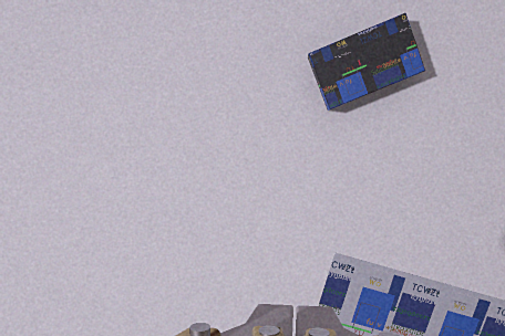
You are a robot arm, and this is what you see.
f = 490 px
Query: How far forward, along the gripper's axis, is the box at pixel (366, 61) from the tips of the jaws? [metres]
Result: 0.291 metres
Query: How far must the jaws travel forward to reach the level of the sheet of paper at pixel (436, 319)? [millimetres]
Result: 317 millimetres
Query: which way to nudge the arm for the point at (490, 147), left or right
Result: Right
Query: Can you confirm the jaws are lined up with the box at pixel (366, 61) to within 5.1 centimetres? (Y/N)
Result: N
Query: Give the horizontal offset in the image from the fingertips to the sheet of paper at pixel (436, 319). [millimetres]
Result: 131 millimetres right
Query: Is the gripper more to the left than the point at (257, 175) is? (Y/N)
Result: N
